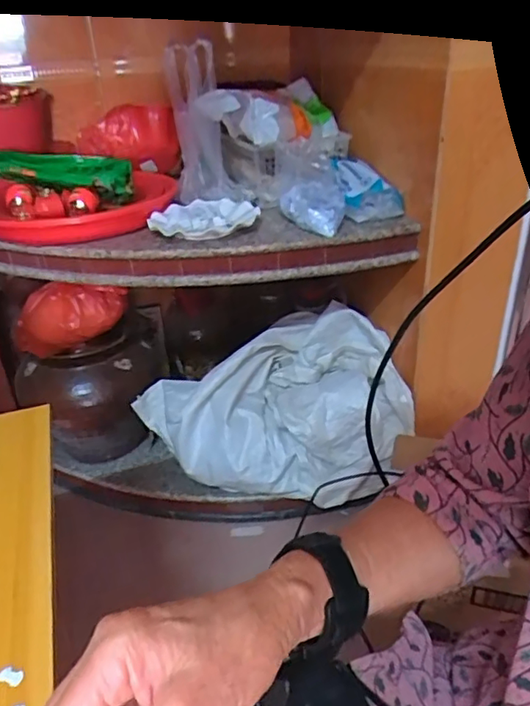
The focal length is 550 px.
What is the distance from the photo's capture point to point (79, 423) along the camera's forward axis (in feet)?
3.71

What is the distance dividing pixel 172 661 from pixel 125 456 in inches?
41.04

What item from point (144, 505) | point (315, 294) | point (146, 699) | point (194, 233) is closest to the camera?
point (146, 699)

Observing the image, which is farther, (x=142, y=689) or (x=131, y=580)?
(x=131, y=580)

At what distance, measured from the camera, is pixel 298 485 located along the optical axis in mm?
1064

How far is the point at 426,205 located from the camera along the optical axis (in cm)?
89.7

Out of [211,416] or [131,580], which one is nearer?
[211,416]

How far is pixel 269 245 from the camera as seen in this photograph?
0.85m

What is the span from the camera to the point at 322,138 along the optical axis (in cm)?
97.9

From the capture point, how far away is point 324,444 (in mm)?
1000

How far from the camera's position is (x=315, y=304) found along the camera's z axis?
125.2cm

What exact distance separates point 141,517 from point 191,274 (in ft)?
1.99

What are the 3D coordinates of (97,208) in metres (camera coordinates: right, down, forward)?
(-0.306, -0.266, 1.001)

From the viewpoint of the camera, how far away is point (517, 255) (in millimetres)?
935

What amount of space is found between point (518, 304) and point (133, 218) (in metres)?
0.70

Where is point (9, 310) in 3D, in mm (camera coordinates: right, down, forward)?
(-580, -98, 1241)

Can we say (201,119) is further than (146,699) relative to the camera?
Yes

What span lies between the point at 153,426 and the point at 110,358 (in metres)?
0.17

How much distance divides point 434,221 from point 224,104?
40.5 centimetres

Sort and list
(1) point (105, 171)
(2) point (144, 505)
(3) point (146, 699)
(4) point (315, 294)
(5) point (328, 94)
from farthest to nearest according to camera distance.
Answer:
(4) point (315, 294), (2) point (144, 505), (5) point (328, 94), (1) point (105, 171), (3) point (146, 699)

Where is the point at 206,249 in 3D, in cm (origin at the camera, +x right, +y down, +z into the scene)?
(-9.1, -16.2, 85.3)

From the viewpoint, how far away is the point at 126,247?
862 millimetres

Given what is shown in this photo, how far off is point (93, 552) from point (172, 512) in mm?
200
